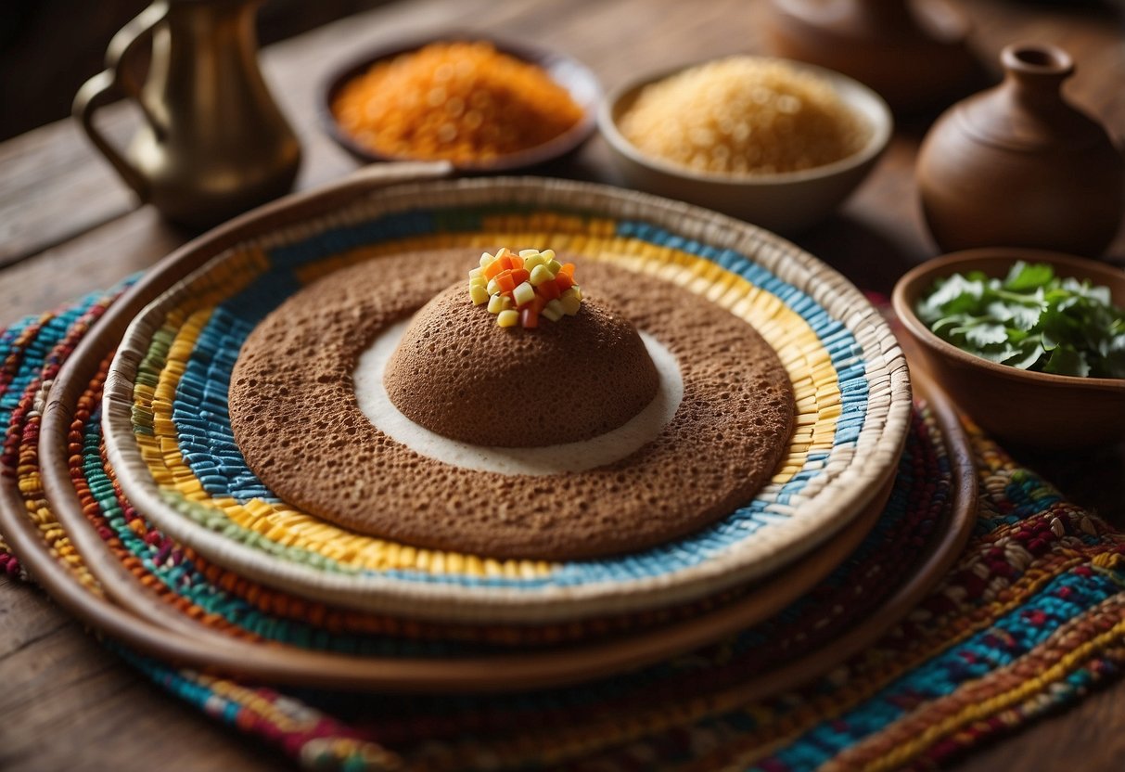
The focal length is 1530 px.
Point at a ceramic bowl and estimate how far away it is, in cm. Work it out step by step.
Location: (755, 190)
Edge pixels: (616, 163), (875, 163)
Size in the image = 875 - 616 = 259 px
Actual size ~ 12.5 cm
Distance from the camera = focal length * actual size / size in the image = 1530 * 12.5 / 259 = 73.8 cm
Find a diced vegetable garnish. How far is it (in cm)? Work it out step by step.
Location: (524, 287)
Edge pixels: (469, 280), (581, 294)
Size in the image = sqrt((581 - 469)**2 + (294 - 280)**2) = 113 px
Actual size ~ 4.3 cm
Distance from the camera = focal length * actual size / size in the image = 1530 * 4.3 / 113 = 58.2 cm
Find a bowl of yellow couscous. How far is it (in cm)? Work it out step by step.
Location: (748, 137)
Edge pixels: (600, 128), (886, 144)
Size in the image = sqrt((886 - 600)**2 + (144 - 128)**2) = 286 px
Actual size ~ 14.3 cm
Distance from the camera = focal length * actual size / size in the image = 1530 * 14.3 / 286 = 76.5 cm
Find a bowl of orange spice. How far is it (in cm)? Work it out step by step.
Location: (461, 104)
Edge pixels: (322, 106), (596, 104)
Size in the image = sqrt((596 - 322)**2 + (106 - 104)**2) = 274 px
Actual size ~ 14.6 cm
Distance from the camera = focal length * actual size / size in the image = 1530 * 14.6 / 274 = 81.5 cm
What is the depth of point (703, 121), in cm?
76.5
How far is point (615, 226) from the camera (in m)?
0.70
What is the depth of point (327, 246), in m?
0.69
